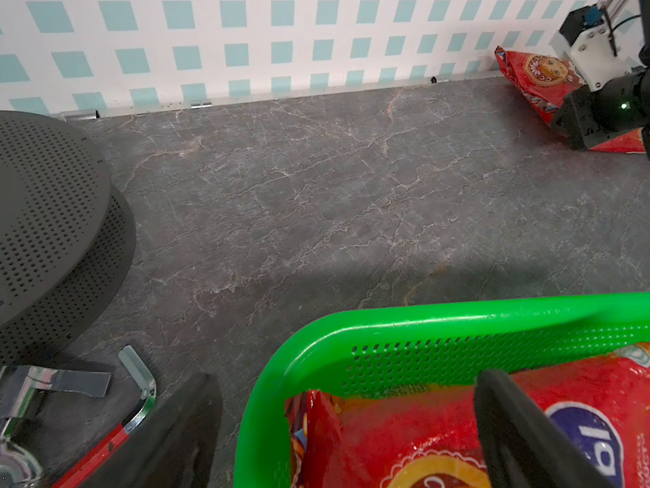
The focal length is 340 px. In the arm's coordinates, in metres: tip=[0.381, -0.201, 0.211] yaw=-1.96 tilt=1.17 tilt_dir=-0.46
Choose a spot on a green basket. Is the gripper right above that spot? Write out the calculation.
Green basket: pixel (359, 352)
Going straight down, the gripper lands at: (313, 437)
Error right in the picture ≈ 0.031 m
Error up in the picture ≈ 0.048 m
Picture right, in the arm's axes = (cos(yaw), sin(yaw)) = (cos(-1.96), sin(-1.96)) = (-0.379, -0.925)
Picture up, in the arm's axes = (-sin(yaw), cos(yaw)) = (0.925, -0.379)
Move = error right · picture right + error up · picture up = 0.031 · (-0.379, -0.925) + 0.048 · (0.925, -0.379) = (0.033, -0.047) m
Target = tip + move = (0.381, -0.201) + (0.033, -0.047) = (0.414, -0.248) m
Distance to move = √(0.033² + (-0.047)²) = 0.057 m
Lined up (within 0.02 m)? 0.057 ≥ 0.02, so no
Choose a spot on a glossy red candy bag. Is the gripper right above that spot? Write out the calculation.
Glossy red candy bag: pixel (390, 456)
Going straight down, the gripper lands at: (313, 437)
Error right in the picture ≈ 0.033 m
Error up in the picture ≈ -0.007 m
Picture right, in the arm's axes = (cos(yaw), sin(yaw)) = (cos(-1.96), sin(-1.96)) = (-0.379, -0.925)
Picture up, in the arm's axes = (-sin(yaw), cos(yaw)) = (0.925, -0.379)
Move = error right · picture right + error up · picture up = 0.033 · (-0.379, -0.925) + (-0.007) · (0.925, -0.379) = (-0.019, -0.028) m
Target = tip + move = (0.381, -0.201) + (-0.019, -0.028) = (0.362, -0.229) m
Distance to move = √((-0.019)² + (-0.028)²) = 0.034 m
Lined up (within 0.02 m)? 0.034 ≥ 0.02, so no
